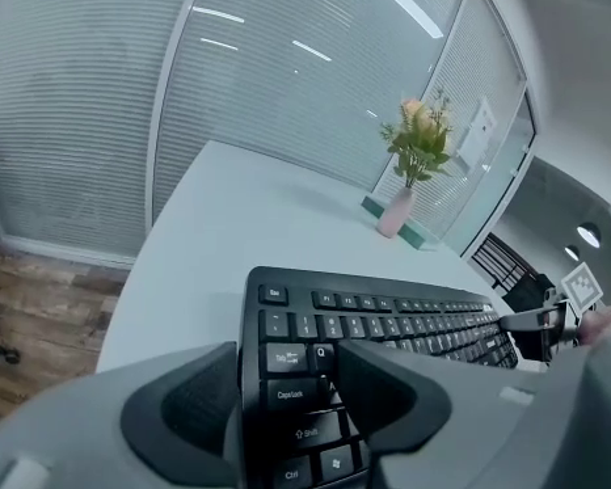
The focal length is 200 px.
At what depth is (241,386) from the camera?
0.082 meters

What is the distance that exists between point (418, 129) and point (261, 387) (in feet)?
1.479

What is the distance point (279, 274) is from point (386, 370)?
0.082 m

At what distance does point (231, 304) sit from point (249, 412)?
8.8 cm

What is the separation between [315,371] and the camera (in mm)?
94

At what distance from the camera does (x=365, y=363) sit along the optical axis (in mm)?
70

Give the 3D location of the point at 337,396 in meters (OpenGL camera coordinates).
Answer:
(0.018, -0.080, -0.089)

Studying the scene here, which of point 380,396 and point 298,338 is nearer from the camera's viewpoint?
point 380,396

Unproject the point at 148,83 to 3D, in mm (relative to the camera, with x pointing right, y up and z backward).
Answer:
(-432, 463, -368)

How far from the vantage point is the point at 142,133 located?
0.440 m

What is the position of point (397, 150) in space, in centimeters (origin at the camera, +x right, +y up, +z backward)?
(19.9, 20.1, -38.3)

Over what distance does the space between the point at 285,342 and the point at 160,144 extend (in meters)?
0.690

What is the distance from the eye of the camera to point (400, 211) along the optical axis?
1.474ft

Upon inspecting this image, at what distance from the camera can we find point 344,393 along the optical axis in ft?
0.270

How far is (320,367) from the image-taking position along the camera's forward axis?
95mm

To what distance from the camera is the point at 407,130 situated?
1.125 feet

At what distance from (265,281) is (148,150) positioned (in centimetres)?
66.3

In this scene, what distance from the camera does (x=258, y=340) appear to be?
9.8 centimetres
